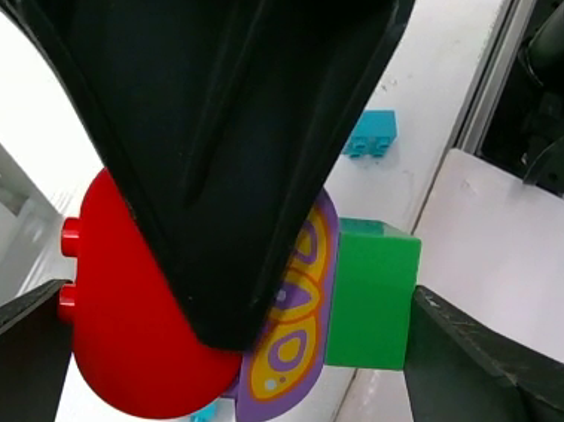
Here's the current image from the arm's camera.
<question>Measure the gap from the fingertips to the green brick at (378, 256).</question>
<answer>3.8 centimetres.</answer>
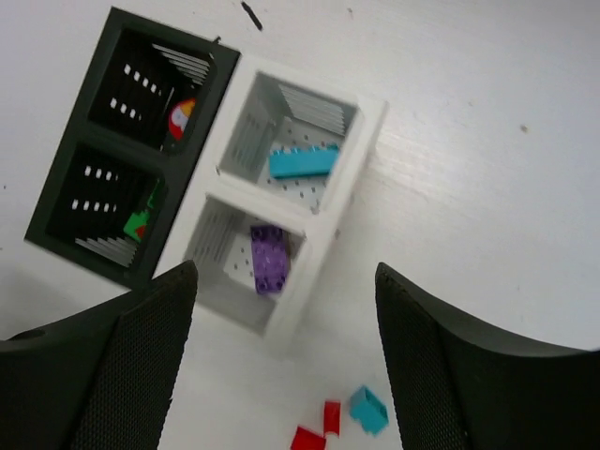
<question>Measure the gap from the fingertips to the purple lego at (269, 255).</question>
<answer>18.7 centimetres.</answer>
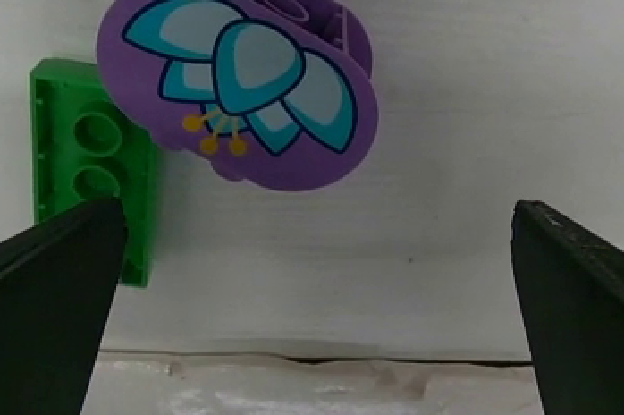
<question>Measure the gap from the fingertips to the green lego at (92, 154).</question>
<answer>6.8 centimetres.</answer>
